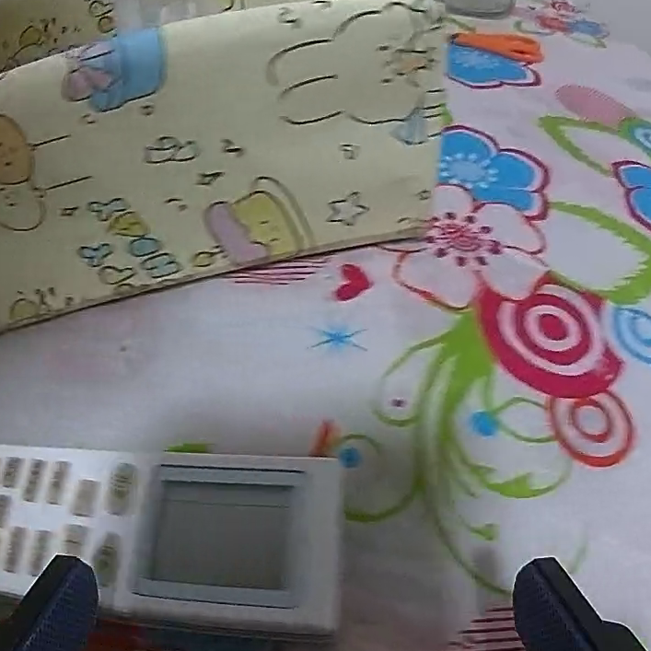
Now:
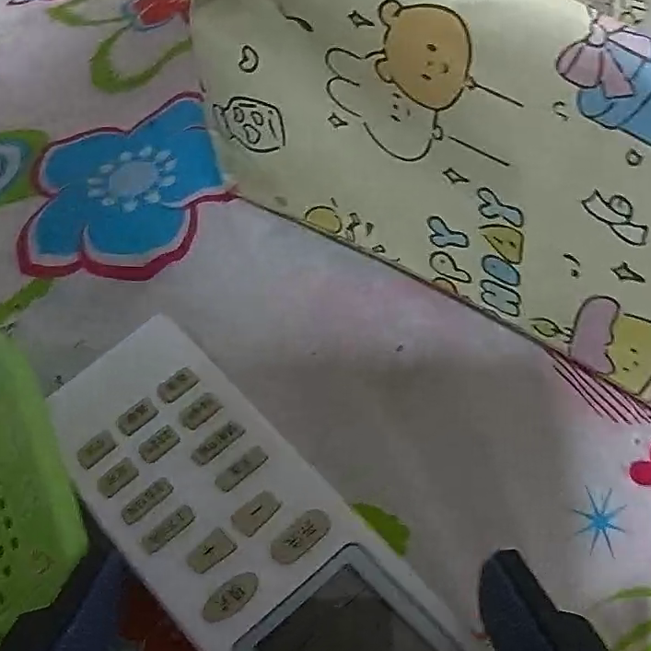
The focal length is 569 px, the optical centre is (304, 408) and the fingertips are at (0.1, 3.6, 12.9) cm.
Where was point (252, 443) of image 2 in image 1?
[54, 462]
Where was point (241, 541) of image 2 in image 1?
[87, 520]
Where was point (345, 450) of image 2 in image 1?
[136, 433]
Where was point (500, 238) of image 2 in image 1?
[125, 226]
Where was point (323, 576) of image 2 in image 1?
[155, 499]
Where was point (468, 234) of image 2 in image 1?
[106, 241]
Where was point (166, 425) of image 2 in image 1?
out of view
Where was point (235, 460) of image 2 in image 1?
[50, 479]
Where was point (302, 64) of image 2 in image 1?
out of view
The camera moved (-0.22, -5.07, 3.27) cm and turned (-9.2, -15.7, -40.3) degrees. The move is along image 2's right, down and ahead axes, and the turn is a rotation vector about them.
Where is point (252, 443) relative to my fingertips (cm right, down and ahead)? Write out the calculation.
In image 1: (54, 462)
Lens distortion: significant, but it mostly cancels in the depth
Corrected for the turn = (54, 462) rotated by (9.2, 15.7, 40.3) degrees = (263, 263)
Parallax in y = 263 - 443 = -180 px
Pixels from centre = 263 - 408 = -145 px
Depth = (focal length * move down - pixels from centre * move ahead) / parallax = (569 * (-5.07) - (-145) * 3.27) / (-180) = (-2884.83 - (-474.15)) / (-180) = -2410.68 / (-180) = 13.4 cm
Right of the camera = (x - centre x) * depth / focal length = (252 - 304) * 13.4 / 569 = -1.2 cm
Down from the camera = (y - centre y) * depth / focal length = (443 - 408) * 13.4 / 569 = 0.8 cm
Offset = (right, down, depth) - fingertips = (-1.2, 0.8, 13.4) - (0.1, 3.6, 12.9) = (-1.3, -2.8, 0.5) cm
Between the fingers? no
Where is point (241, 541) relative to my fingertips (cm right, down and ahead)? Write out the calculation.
In image 1: (87, 520)
Lens distortion: significant, but it mostly cancels in the depth
Corrected for the turn = (87, 520) rotated by (9.2, 15.7, 40.3) degrees = (252, 325)
Parallax in y = 325 - 541 = -216 px
Pixels from centre = 325 - 408 = -83 px
Depth = (focal length * move down - pixels from centre * move ahead) / parallax = (569 * (-5.07) - (-83) * 3.27) / (-216) = (-2884.83 - (-271.41)) / (-216) = -2613.42 / (-216) = 12.1 cm
Right of the camera = (x - centre x) * depth / focal length = (241 - 304) * 12.1 / 569 = -1.3 cm
Down from the camera = (y - centre y) * depth / focal length = (541 - 408) * 12.1 / 569 = 2.8 cm
Offset = (right, down, depth) - fingertips = (-1.3, 2.8, 12.1) - (0.1, 3.6, 12.9) = (-1.4, -0.8, -0.8) cm
Between the fingers? yes
